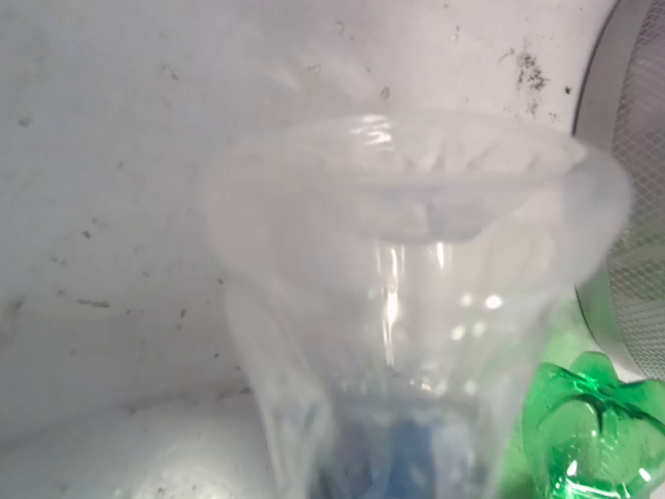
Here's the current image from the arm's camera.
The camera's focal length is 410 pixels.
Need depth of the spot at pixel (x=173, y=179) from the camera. 3.9 inches
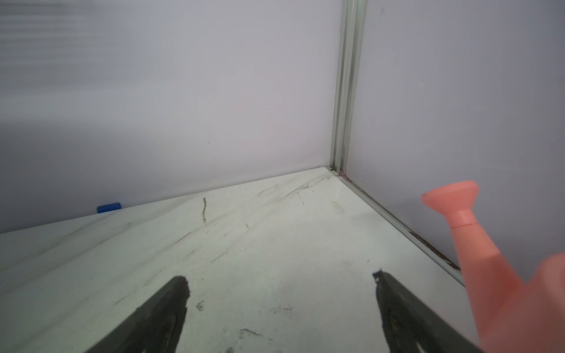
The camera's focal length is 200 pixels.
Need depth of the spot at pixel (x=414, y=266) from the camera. 9.7 inches
